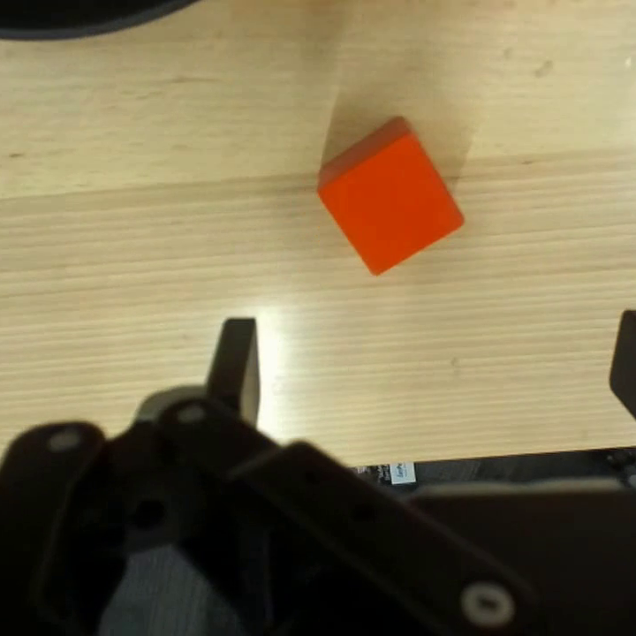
### Hey, how wide's the orange block located at (381, 188)?
1.5 in

### Report the depth value at the orange block located at (381, 188).
8.7 in

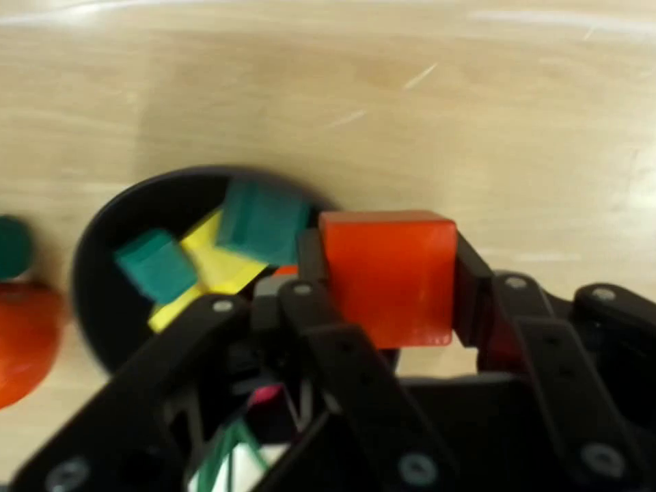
### Hey, how wide's the green block located at (153, 262)?
1.2 in

### Report the depth value at the green block located at (153, 262).
9.7 in

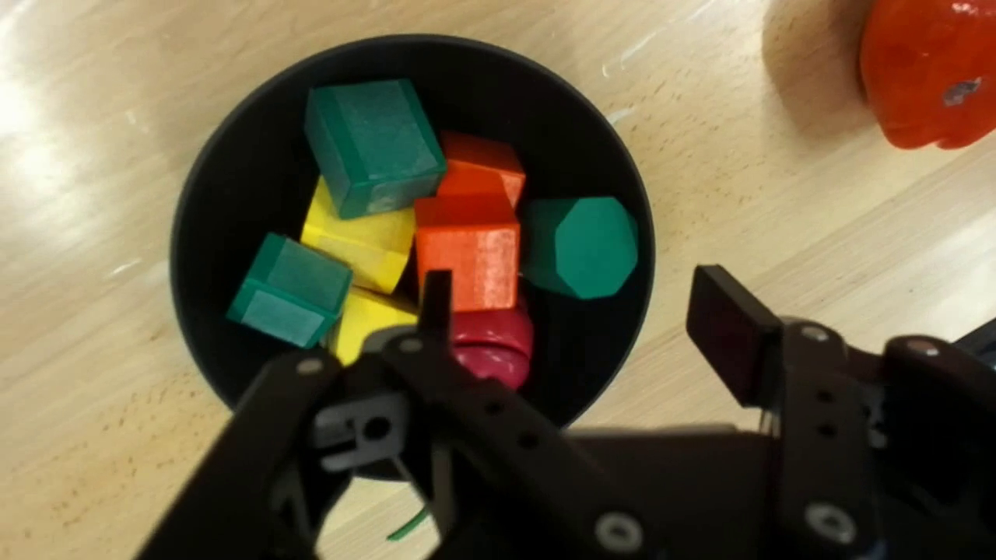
### Report the depth value at the green block located at (289, 300).
7.9 in

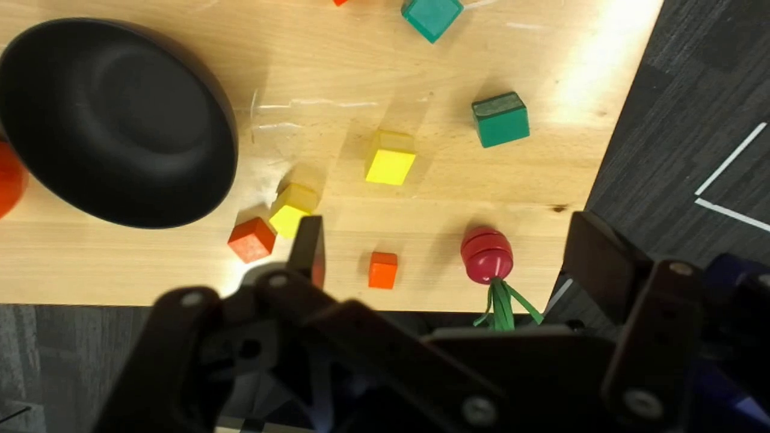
### Report the depth value at the yellow block located at (391, 155).
15.6 in

